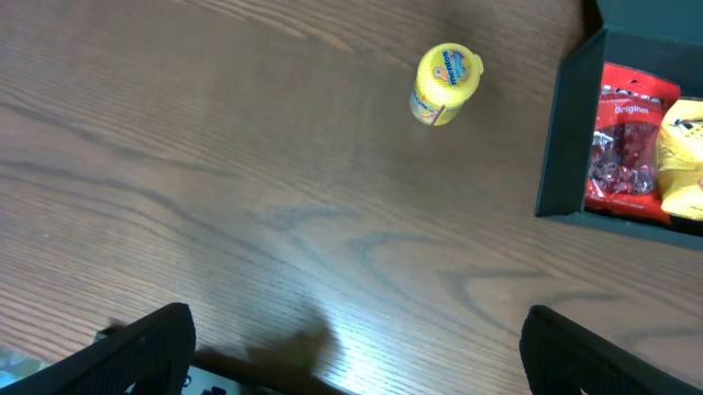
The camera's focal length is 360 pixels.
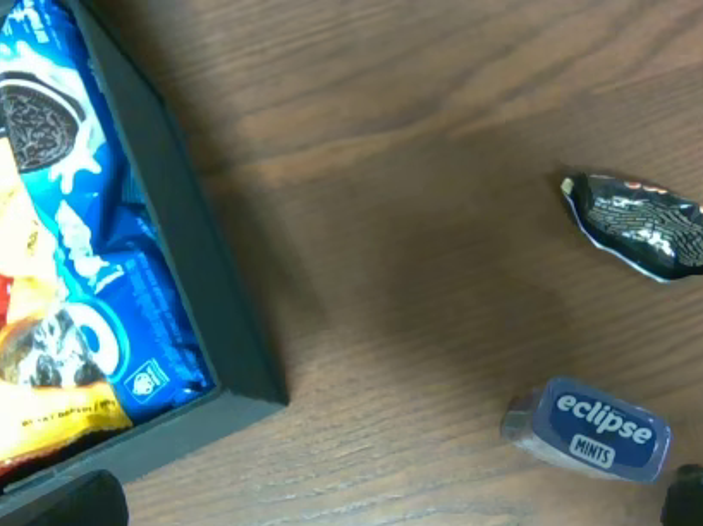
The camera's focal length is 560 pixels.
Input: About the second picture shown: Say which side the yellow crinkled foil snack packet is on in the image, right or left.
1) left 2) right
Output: 1) left
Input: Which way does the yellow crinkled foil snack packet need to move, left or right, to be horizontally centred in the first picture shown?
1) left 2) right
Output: 1) left
